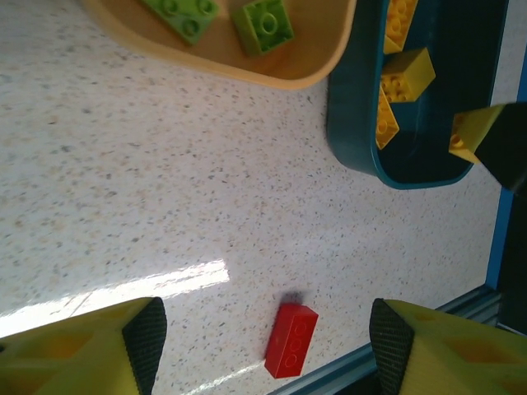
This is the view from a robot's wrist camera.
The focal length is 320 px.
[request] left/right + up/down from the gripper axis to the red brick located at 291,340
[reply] right 22 mm; down 179 mm
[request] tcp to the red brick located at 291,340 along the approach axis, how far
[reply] 136 mm
